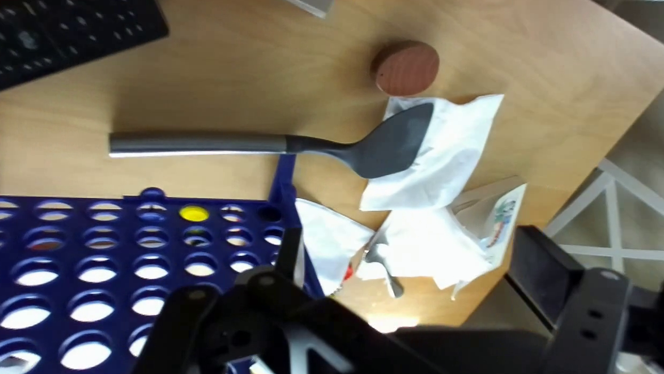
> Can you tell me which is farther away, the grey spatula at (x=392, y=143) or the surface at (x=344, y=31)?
grey spatula at (x=392, y=143)
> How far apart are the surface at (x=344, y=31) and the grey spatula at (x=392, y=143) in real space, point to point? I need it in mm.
137
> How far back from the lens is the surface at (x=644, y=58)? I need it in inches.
20.7
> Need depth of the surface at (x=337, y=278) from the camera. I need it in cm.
58.0
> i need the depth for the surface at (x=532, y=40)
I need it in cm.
44.7
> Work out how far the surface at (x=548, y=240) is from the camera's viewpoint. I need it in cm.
13.8
